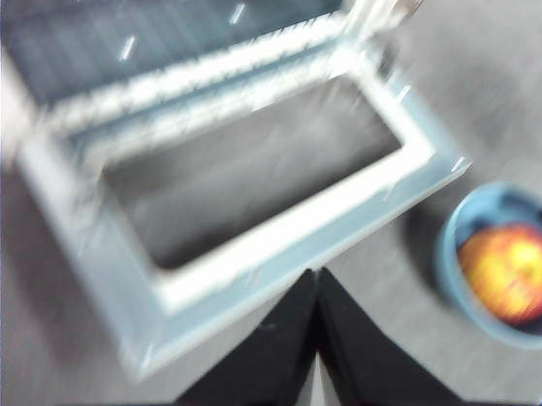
Question: The apple at column 514, row 267, left of the hand or right of it? Use a full sentence.
Answer: Aligning the TCP with the apple at column 514, row 267 requires a shift to the right.

Question: How far forward of the tool tip is the apple at column 514, row 267, along the tool axis? (in inches) No need to be exact. Use a full sentence.
Answer: Counting only the direction the gripper points, the apple at column 514, row 267 is ahead of the jaw tips by 7 inches.

Question: Should you shift left or right to be lined up with the bowl at column 496, row 204? Use a full sentence.
Answer: Aligning the TCP with the bowl at column 496, row 204 requires a shift to the right.

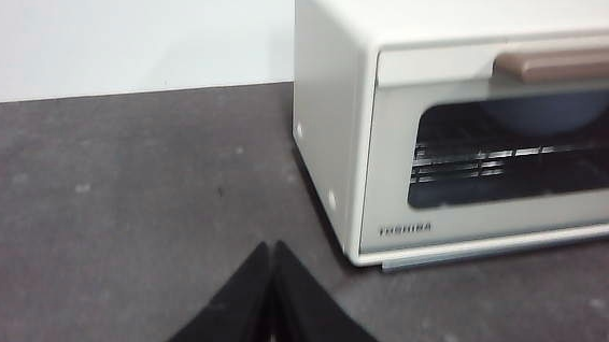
Question: The handle at column 585, row 63, left of the hand or right of it? Use a full sentence.
Answer: Aligning the TCP with the handle at column 585, row 63 requires a shift to the right.

Question: How far forward of the tool tip is the handle at column 585, row 63, along the tool axis? (in inches) No need to be exact. Use a full sentence.
Answer: Counting only the direction the gripper points, the handle at column 585, row 63 is ahead of the jaw tips by 7 inches.

